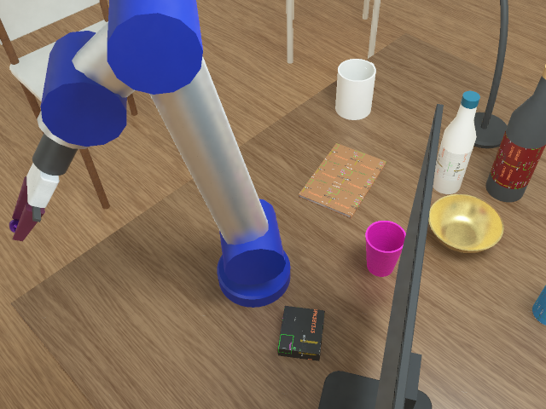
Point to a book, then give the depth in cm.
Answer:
[342, 180], 119.3 cm

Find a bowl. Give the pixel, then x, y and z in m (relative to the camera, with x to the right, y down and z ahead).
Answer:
(465,223), at (0.378, 0.038, 1.113)

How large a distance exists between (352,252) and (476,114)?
1.596 feet

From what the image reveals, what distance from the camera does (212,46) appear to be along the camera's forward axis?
9.230 feet

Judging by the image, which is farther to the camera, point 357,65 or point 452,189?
point 357,65

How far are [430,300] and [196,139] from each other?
537mm

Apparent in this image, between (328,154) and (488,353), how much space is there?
524 millimetres

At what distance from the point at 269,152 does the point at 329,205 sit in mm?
210

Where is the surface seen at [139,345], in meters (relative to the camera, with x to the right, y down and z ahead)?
(-0.228, 0.242, 0.970)

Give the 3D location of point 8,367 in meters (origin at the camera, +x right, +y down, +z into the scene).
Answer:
(-0.809, 0.499, 1.731)

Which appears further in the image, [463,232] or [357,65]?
[357,65]

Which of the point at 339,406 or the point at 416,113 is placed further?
the point at 416,113

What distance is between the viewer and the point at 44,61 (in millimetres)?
1982

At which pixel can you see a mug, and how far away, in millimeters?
(355, 92), 1269 millimeters

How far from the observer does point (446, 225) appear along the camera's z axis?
43.77 inches

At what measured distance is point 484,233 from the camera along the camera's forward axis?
3.577ft

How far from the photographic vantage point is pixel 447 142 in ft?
3.544

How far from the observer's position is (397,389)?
1.487 feet

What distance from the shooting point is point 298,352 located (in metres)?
0.927

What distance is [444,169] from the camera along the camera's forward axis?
44.25 inches

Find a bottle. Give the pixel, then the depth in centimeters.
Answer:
[456, 146], 107.1 centimeters
